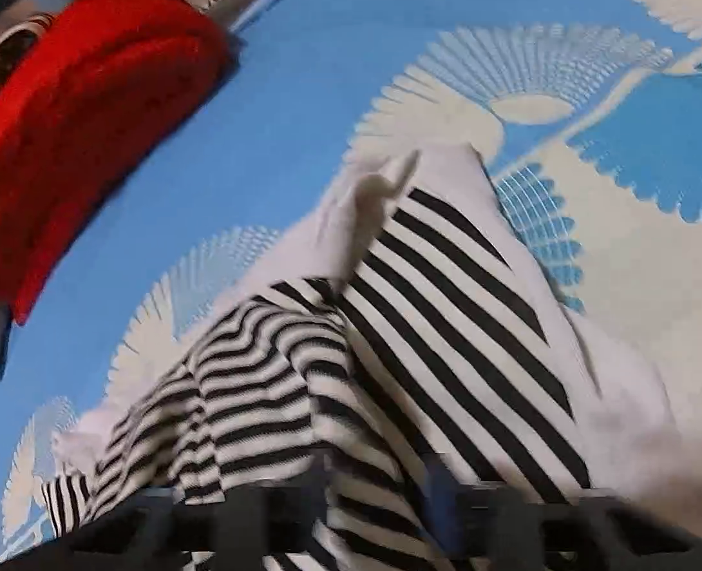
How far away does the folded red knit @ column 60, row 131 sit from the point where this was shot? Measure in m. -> It's 0.537 m away.
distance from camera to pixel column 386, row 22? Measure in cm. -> Looks like 45.2 cm.
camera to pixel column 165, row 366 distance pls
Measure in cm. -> Depth: 37.8 cm.
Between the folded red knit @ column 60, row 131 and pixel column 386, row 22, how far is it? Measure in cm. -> About 43.2 cm.
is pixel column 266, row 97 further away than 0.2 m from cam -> Yes.
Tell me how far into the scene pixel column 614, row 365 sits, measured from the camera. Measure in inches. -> I'd say 6.9 in.
